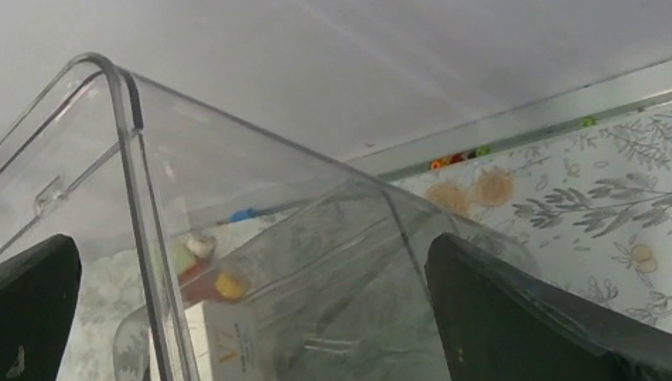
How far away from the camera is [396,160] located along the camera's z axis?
524mm

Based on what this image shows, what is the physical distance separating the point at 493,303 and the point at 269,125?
0.384m

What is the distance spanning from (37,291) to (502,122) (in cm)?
41.1

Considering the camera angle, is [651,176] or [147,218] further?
[651,176]

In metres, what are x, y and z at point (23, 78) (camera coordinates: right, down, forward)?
(-0.213, -0.076, 0.389)

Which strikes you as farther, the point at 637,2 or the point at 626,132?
the point at 626,132

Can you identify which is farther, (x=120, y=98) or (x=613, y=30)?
(x=613, y=30)

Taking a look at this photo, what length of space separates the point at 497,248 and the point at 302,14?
20.6 cm

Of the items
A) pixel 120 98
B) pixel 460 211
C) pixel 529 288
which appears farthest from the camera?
pixel 460 211

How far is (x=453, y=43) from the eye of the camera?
38.6 centimetres

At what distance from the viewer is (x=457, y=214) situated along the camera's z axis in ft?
1.526

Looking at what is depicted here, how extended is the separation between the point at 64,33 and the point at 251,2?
11.6 centimetres

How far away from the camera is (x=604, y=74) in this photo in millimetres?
433

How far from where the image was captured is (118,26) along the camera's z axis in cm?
34.3

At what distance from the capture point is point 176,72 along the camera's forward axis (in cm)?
39.8

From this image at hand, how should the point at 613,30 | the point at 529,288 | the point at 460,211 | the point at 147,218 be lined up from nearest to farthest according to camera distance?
the point at 529,288 → the point at 147,218 → the point at 613,30 → the point at 460,211

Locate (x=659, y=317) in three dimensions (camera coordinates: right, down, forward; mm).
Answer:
(185, 73, 381)

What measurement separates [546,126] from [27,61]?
0.359 metres

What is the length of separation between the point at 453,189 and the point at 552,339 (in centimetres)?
39.5

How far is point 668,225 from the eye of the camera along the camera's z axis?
38.9 cm

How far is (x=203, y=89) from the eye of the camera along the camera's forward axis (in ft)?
1.383

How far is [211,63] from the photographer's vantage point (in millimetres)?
388

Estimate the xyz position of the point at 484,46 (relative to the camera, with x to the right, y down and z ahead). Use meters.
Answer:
(0.091, -0.090, 0.390)
